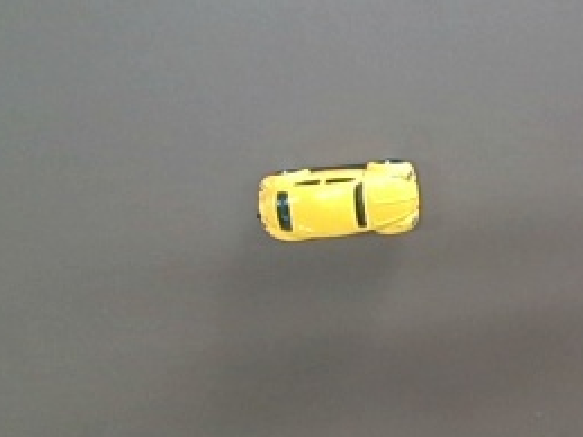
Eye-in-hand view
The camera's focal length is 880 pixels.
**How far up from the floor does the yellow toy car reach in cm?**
Approx. 3.4 cm

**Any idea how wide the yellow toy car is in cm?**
Approx. 4.5 cm

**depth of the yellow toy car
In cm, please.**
Approx. 56.2 cm

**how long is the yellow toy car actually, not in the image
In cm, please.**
Approx. 10.3 cm

